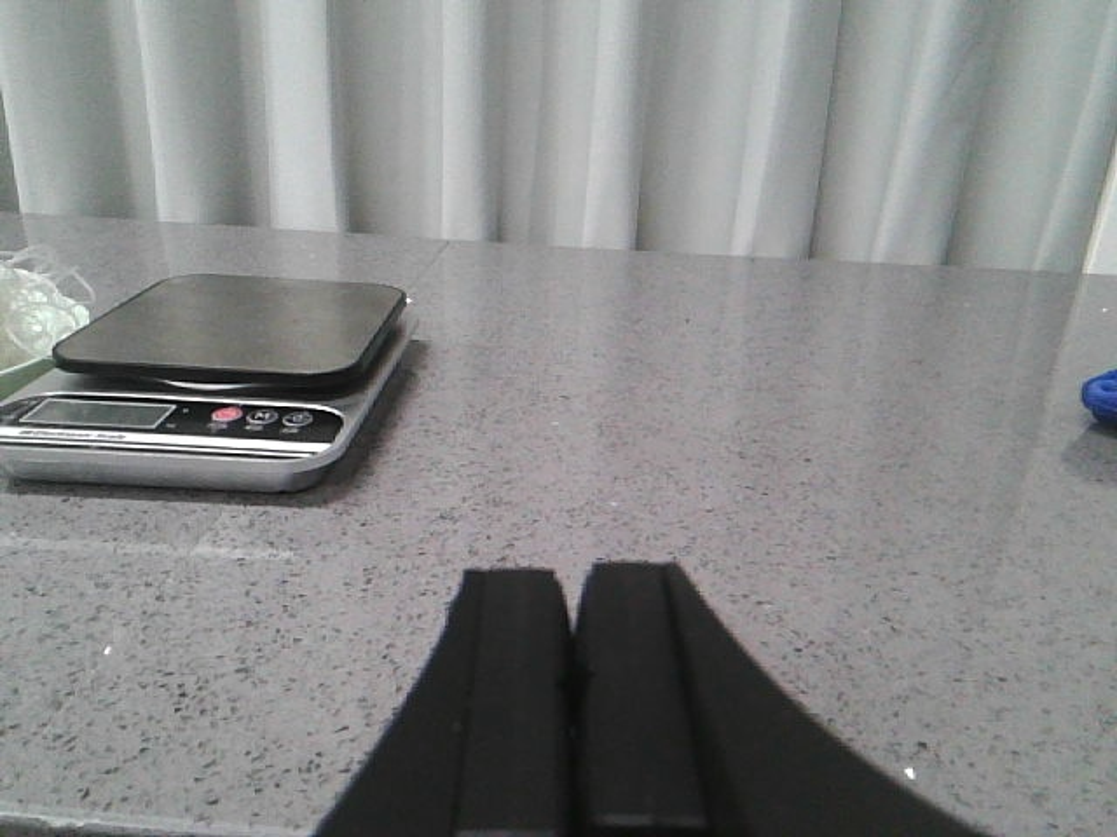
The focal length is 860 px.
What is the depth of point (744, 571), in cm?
31.3
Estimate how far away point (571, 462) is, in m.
0.384
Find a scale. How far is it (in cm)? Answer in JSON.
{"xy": [215, 382], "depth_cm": 37.6}
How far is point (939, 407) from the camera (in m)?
0.470
